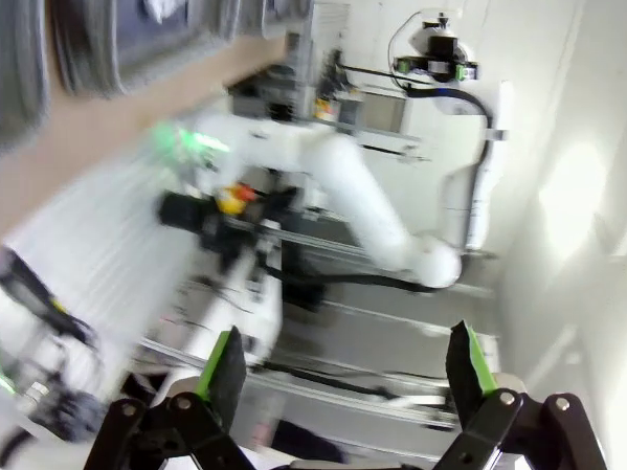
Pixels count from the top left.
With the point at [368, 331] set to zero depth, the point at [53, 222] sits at -9 ft.
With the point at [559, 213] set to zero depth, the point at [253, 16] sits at -7 ft.
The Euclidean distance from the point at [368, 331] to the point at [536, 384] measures 5 ft.
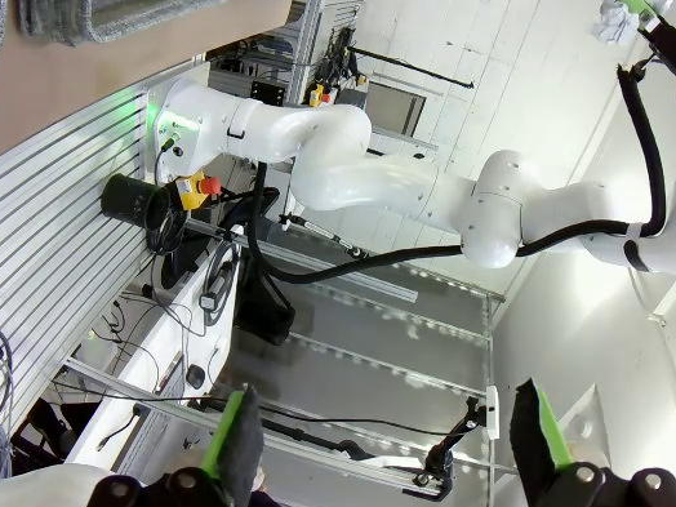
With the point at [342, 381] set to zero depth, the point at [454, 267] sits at 3 ft.
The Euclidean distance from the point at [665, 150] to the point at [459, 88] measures 5 ft.
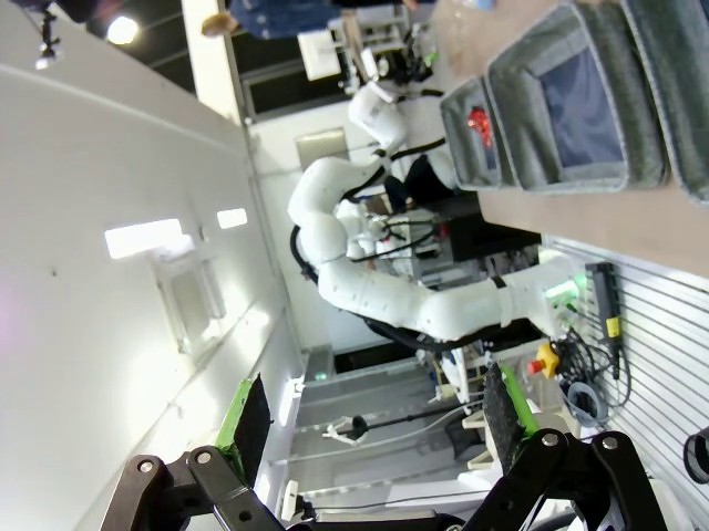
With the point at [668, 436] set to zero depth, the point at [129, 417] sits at 5 ft.
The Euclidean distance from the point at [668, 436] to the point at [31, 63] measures 10 ft.
